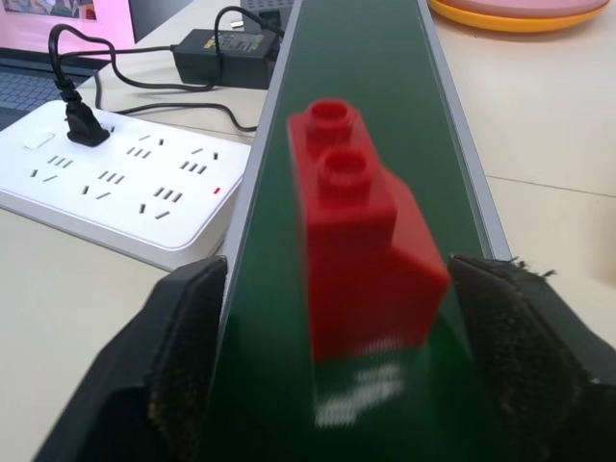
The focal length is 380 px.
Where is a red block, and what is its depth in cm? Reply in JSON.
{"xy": [375, 271], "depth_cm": 8.3}
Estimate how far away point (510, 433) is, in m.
0.072
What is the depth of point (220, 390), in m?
0.091
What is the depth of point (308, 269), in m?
0.083
